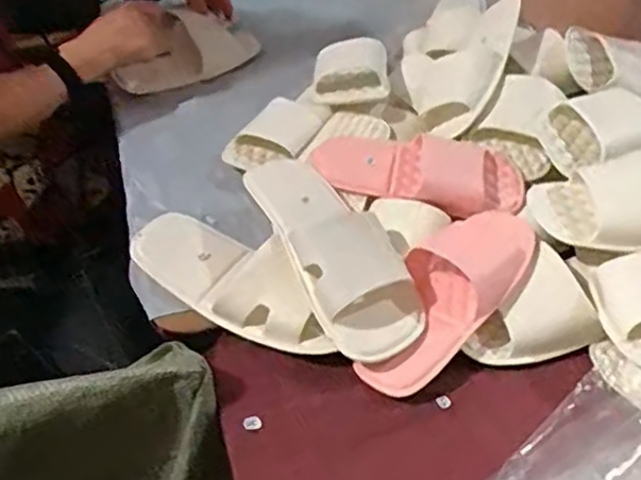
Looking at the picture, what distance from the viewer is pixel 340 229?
686 millimetres

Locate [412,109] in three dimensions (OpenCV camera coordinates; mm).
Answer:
(127, -178, 936)

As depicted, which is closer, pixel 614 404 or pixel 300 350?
pixel 614 404

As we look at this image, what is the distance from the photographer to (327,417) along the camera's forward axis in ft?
1.996

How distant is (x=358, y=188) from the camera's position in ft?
2.619

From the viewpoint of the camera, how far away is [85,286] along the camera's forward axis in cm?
110.0

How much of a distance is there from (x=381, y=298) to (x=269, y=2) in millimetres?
924

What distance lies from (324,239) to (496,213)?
8.49 inches

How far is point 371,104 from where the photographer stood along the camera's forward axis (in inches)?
36.55

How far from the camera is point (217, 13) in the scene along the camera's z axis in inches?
50.11

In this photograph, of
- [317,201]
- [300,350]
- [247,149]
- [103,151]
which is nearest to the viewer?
[300,350]

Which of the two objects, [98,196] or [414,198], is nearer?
[414,198]

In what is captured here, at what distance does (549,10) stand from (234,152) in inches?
22.73

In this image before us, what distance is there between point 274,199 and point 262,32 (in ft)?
1.852

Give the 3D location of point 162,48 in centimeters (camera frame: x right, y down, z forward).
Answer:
(-23.8, -28.9, 104.1)

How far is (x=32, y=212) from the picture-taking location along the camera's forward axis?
3.482 ft

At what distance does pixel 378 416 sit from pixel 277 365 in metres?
0.114

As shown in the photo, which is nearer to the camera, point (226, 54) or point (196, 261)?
point (196, 261)

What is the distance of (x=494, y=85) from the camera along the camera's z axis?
86.1cm

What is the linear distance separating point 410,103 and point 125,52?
1.306 ft

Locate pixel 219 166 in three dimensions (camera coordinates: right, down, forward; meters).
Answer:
(-0.135, -0.099, 0.922)

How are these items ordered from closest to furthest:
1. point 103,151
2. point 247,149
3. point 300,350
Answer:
point 300,350
point 247,149
point 103,151

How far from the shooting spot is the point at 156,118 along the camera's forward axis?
100.2 centimetres
